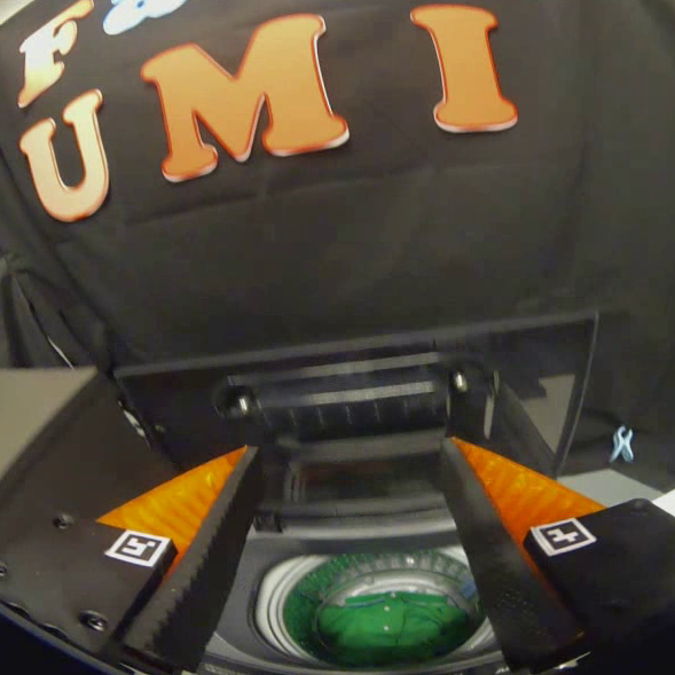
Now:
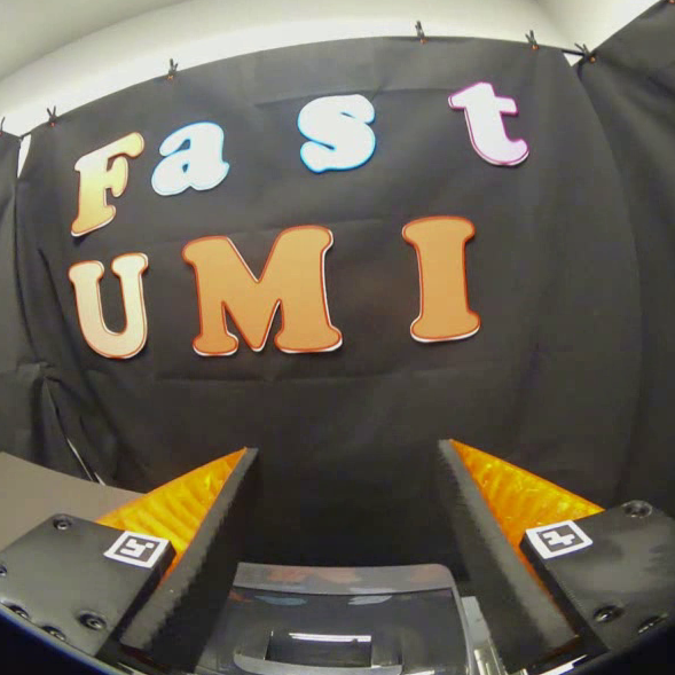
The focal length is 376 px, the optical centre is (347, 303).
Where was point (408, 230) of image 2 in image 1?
[418, 15]
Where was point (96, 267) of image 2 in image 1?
[47, 125]
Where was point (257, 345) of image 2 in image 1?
[241, 152]
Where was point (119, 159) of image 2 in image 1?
[67, 24]
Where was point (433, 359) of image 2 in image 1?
[466, 154]
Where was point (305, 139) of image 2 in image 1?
out of view
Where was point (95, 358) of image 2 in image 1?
[59, 226]
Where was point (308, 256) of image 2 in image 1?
[296, 43]
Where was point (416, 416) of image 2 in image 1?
[451, 227]
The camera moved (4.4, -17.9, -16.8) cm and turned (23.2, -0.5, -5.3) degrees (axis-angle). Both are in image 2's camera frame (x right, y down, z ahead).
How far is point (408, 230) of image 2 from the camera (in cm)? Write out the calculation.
Same point in image 1: (418, 15)
Lens distortion: too large to triangulate
Depth by eye ≈ 88.6 cm
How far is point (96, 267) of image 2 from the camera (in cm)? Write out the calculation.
Same point in image 1: (47, 125)
Lens distortion: too large to triangulate
Depth by eye ≈ 98.0 cm
